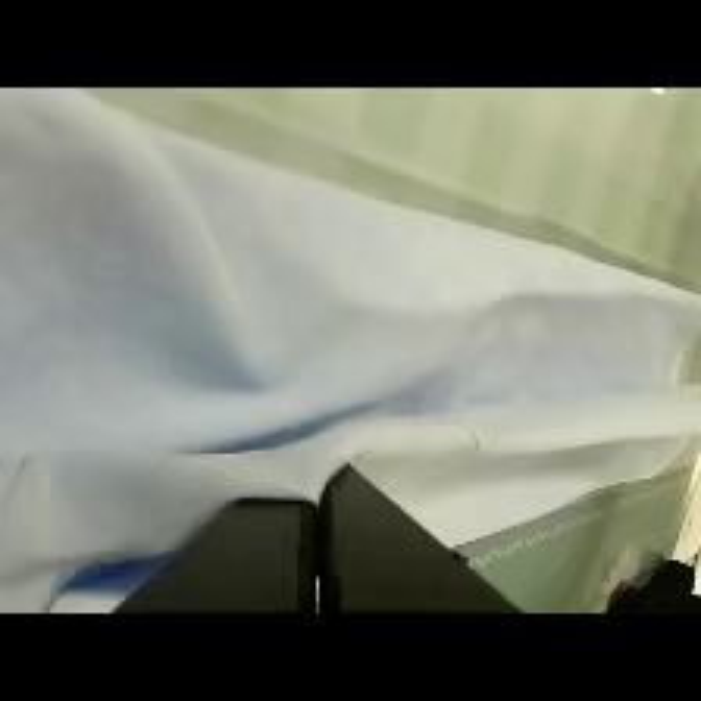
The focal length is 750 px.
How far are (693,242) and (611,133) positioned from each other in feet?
0.633

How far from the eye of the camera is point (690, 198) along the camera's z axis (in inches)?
21.34

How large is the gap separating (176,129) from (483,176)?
16.9cm

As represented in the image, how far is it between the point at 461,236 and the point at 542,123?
0.267 ft

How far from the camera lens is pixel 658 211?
508mm

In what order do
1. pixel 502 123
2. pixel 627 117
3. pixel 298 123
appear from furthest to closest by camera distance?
pixel 627 117
pixel 502 123
pixel 298 123

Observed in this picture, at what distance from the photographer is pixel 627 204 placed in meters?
0.469

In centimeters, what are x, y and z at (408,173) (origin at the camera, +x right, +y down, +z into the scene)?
(3.3, -7.7, 30.6)

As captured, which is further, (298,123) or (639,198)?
(639,198)

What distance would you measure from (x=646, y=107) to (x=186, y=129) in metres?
0.333

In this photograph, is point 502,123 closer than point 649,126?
Yes

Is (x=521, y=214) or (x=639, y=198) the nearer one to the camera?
(x=521, y=214)

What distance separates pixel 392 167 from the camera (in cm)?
29.7

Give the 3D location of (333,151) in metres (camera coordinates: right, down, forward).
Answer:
(0.002, -0.076, 0.271)

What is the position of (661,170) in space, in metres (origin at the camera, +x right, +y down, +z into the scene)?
(0.219, -0.126, 0.492)

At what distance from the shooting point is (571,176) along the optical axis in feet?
1.331

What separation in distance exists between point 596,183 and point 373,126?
0.656ft

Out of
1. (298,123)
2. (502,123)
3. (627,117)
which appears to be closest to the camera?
(298,123)

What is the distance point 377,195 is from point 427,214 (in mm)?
33

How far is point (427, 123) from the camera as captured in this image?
0.305 meters

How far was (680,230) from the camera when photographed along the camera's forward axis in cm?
54.6

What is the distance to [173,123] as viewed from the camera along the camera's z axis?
0.728ft

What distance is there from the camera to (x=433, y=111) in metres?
0.306
